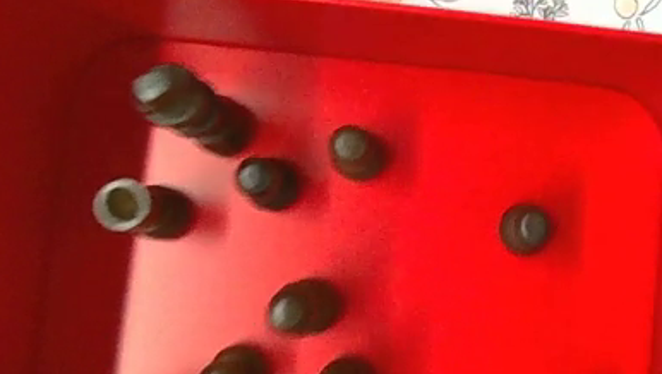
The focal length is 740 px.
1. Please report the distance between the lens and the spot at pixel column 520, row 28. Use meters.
About 0.177 m
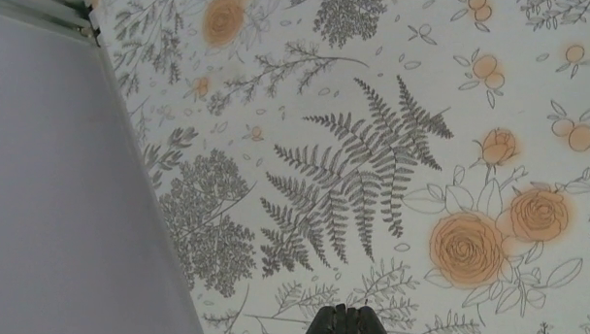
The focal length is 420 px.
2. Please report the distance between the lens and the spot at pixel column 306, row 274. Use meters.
About 0.271 m
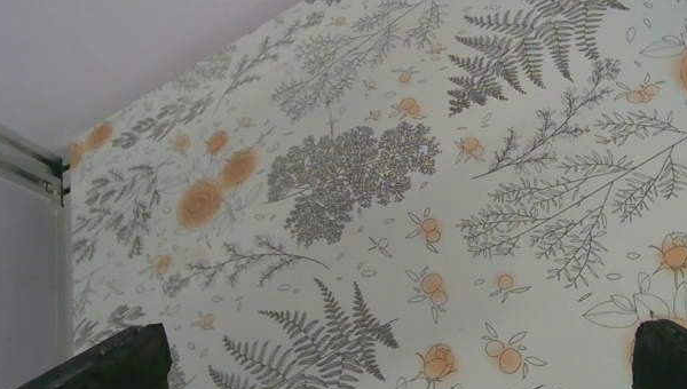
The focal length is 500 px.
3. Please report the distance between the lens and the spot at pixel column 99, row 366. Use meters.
About 0.080 m
